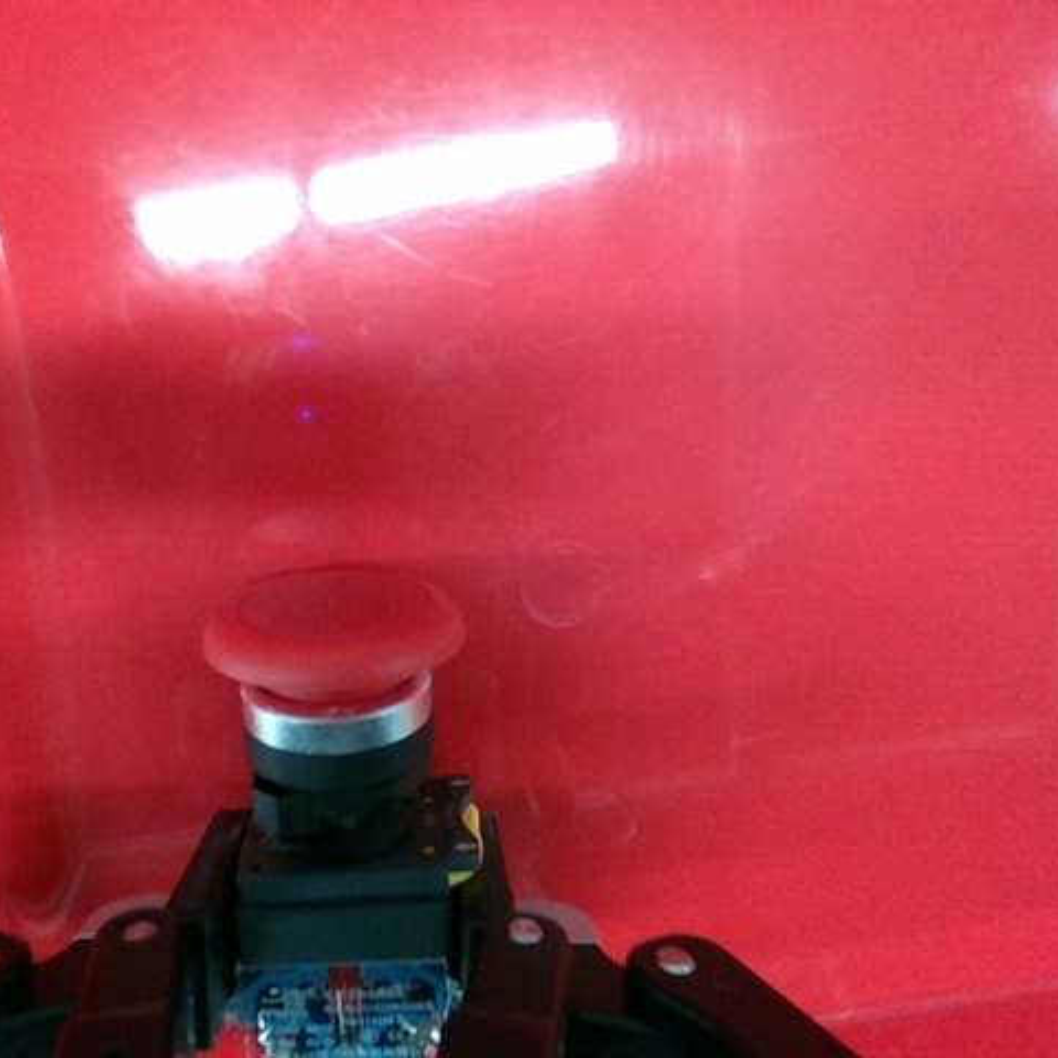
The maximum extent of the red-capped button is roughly 4.1 cm.
